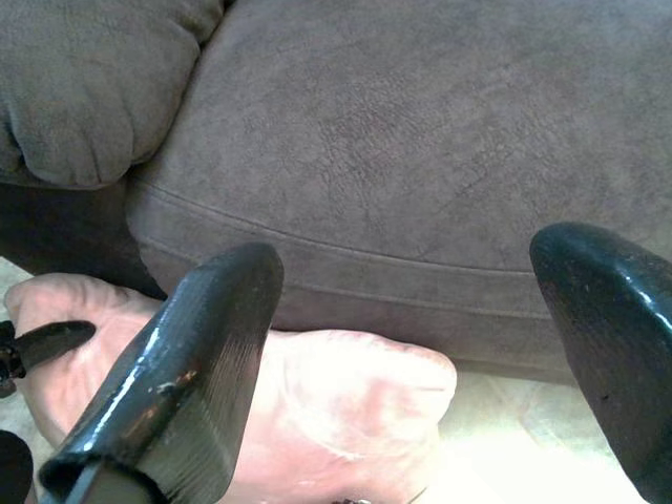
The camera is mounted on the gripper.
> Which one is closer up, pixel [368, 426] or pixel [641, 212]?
Pixel [641, 212].
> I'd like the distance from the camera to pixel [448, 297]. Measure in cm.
About 28.6 cm.
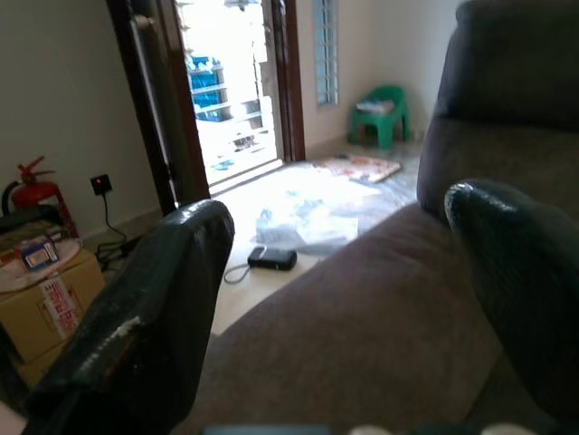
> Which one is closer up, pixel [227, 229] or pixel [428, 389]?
Pixel [227, 229].
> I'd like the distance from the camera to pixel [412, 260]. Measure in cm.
About 56.6 cm.
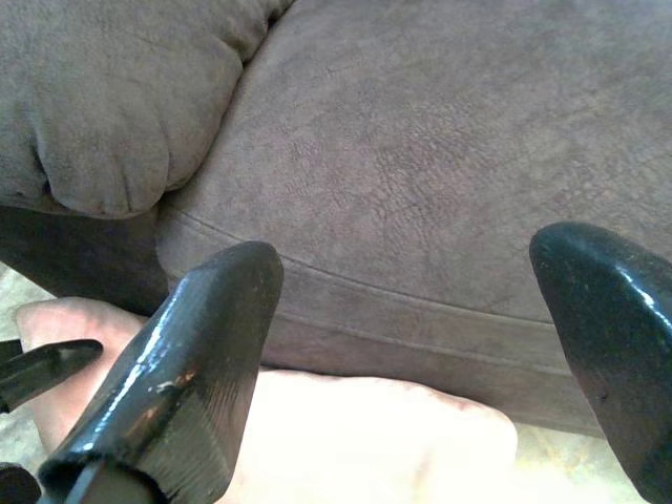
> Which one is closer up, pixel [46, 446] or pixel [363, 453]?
Pixel [363, 453].
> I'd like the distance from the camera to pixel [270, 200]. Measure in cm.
About 24.7 cm.
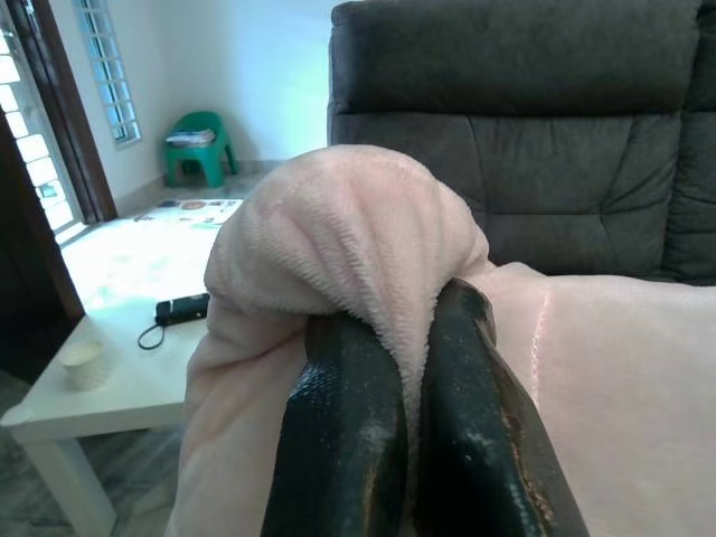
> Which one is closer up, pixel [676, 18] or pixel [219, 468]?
Pixel [219, 468].
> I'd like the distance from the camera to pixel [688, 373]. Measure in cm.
About 9.9 cm.
